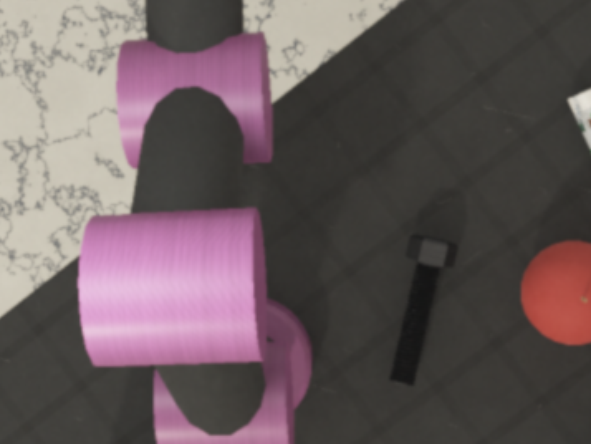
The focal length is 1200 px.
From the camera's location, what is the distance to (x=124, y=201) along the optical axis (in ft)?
5.458

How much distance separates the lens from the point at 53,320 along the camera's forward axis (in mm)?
915

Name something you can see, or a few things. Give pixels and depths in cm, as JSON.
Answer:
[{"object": "bolt", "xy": [419, 302], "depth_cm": 87.7}]

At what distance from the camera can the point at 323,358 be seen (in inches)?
35.67

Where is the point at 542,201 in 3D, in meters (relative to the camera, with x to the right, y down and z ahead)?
(0.181, -0.015, 0.890)

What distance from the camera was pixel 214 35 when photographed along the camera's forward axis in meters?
0.659

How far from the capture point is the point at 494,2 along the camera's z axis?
0.883 m

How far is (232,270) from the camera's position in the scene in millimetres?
538

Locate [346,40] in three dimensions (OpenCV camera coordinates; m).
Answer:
(0.069, -0.246, 1.634)

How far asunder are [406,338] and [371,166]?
0.425 feet

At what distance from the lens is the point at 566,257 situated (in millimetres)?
836

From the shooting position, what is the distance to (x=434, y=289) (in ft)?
2.901
